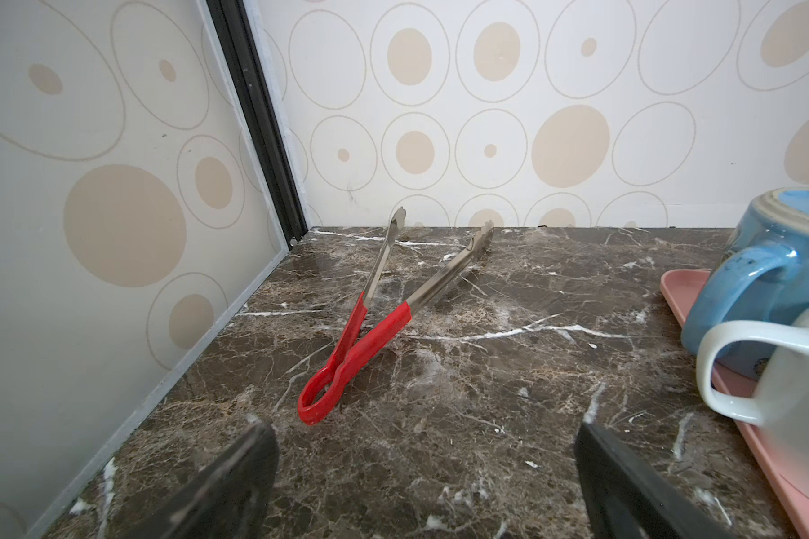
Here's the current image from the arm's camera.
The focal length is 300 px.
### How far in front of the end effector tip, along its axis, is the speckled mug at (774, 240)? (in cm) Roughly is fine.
12 centimeters.

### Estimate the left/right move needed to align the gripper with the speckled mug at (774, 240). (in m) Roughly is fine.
Right by 0.23 meters.

